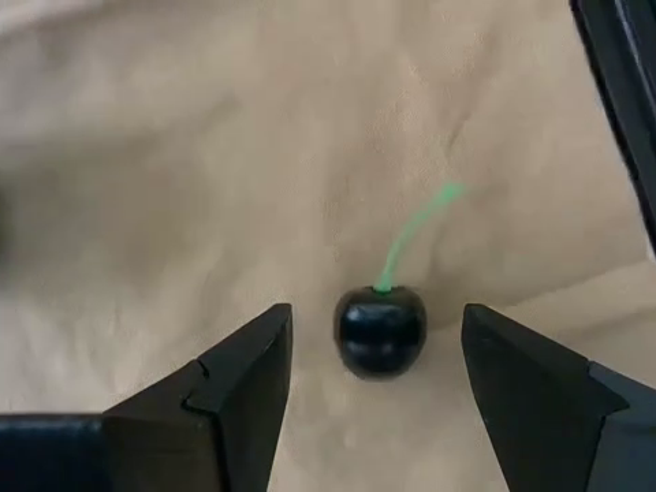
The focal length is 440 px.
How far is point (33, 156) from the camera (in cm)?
12.0
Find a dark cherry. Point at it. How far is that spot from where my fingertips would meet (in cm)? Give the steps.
Where the fingertips would meet: at (386, 327), depth ≈ 11.0 cm
Dark cherry: at (377, 316), depth ≈ 11.0 cm
Ahead = object depth − fingertip depth = 11.0 − 11.0 = 0.0 cm
Right of the fingertips ≈ -0.2 cm
Down from the fingertips ≈ -0.3 cm
Straight-line distance = √(ahead² + right² + down²) = √(0.0² + (-0.2)² + (-0.3)²) = 0.4 cm
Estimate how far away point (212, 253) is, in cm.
12.1
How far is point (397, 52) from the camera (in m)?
0.121
